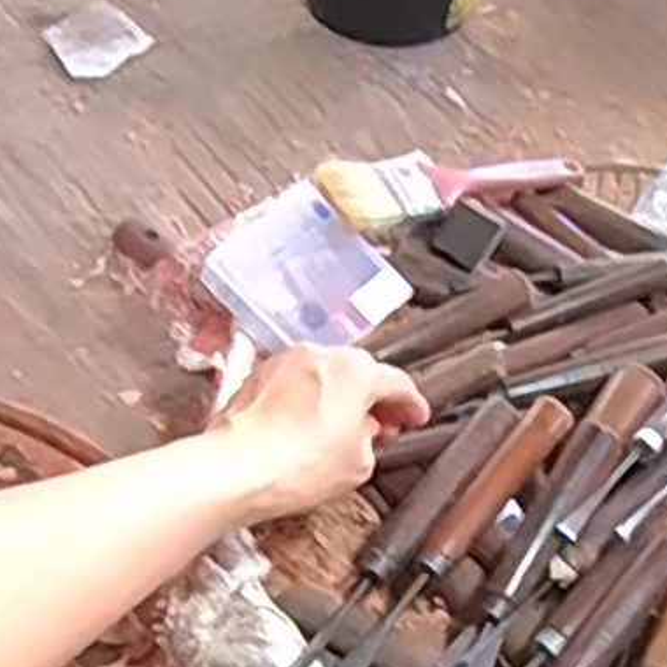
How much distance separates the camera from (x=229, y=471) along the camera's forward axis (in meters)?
0.447

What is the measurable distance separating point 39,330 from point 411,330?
0.801 ft

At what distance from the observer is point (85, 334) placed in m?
0.756

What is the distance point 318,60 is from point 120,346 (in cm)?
34.2

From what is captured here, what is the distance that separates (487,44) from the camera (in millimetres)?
1008

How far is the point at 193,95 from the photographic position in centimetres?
94.5

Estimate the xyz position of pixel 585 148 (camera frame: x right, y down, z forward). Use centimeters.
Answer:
(18.9, -13.8, 90.6)

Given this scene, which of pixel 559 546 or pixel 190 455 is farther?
pixel 559 546

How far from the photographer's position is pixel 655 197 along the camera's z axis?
0.762 metres

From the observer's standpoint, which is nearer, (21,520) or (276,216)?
(21,520)

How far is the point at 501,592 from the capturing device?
51.9 cm

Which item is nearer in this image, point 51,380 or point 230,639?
point 230,639

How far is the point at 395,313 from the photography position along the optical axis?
26.12 inches

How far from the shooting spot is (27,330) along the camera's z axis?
2.475 feet

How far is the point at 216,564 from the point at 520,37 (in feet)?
2.048

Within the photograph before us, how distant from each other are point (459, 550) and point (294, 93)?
50.4cm

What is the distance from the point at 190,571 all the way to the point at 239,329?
0.519 ft

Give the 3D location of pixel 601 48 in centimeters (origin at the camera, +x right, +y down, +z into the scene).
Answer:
(22.2, -23.5, 100.7)

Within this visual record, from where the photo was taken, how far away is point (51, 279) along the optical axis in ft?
2.589

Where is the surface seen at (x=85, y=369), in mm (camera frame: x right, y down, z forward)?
(-150, 22, 734)

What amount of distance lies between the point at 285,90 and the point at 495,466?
473 millimetres

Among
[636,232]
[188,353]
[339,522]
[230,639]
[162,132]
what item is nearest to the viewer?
[230,639]

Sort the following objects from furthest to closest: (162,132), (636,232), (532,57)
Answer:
(532,57) > (162,132) > (636,232)
